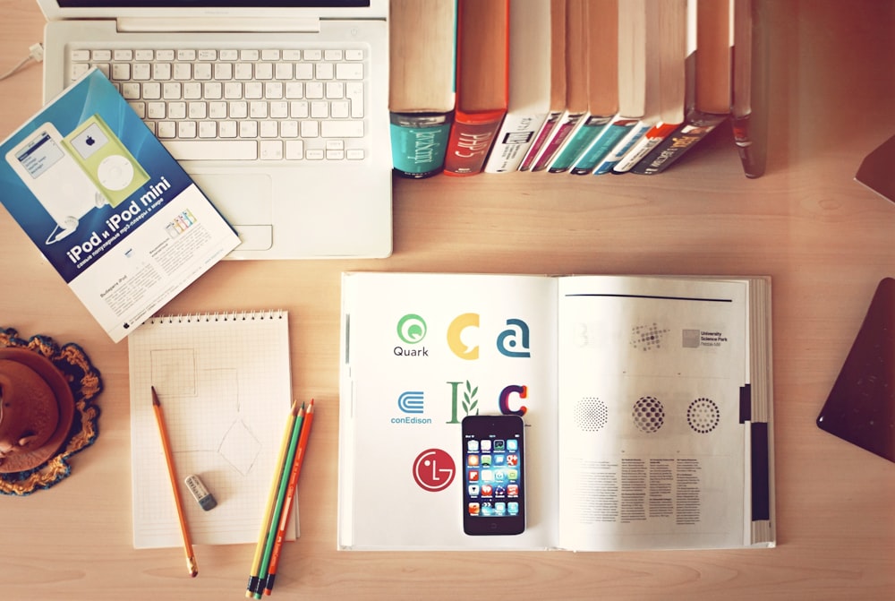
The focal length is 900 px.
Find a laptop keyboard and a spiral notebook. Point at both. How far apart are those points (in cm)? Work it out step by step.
Laptop keyboard: pixel (242, 99), depth ≈ 83.5 cm
Spiral notebook: pixel (208, 422), depth ≈ 84.8 cm
Difference across the image ≈ 30.4 cm
Depth difference = 84.8 − 83.5 = 1.3 cm
Total distance = √(difference across the image² + depth difference²) = √(30.4² + 1.3²) = 30.4 cm
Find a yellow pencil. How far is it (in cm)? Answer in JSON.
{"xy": [174, 485], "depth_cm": 83.6}
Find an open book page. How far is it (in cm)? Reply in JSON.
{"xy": [430, 397], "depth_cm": 84.4}
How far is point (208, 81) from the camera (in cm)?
83.5
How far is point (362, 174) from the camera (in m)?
0.836
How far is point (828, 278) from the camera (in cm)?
88.6
